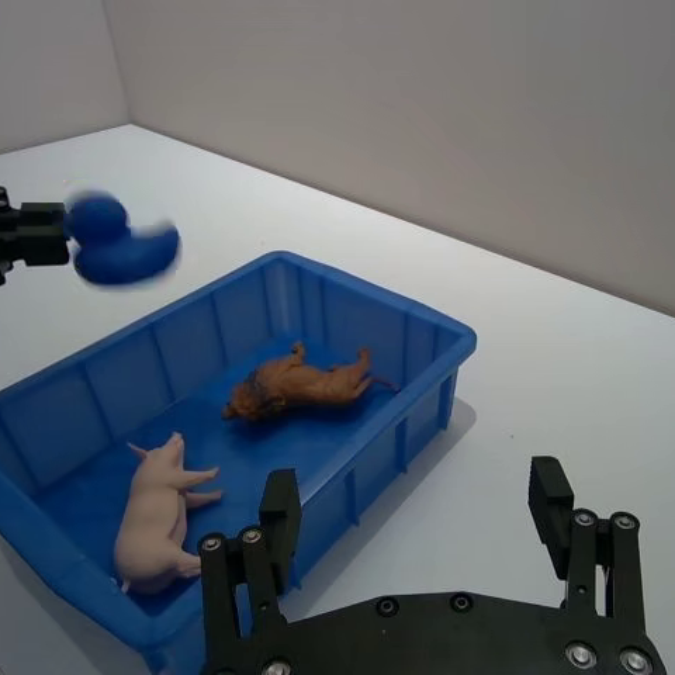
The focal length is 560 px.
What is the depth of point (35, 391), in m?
0.297
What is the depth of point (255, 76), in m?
0.676
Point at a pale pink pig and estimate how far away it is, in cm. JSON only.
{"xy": [149, 556], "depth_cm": 26.0}
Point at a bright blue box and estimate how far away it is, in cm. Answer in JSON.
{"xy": [42, 463], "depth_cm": 31.2}
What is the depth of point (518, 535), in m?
0.313
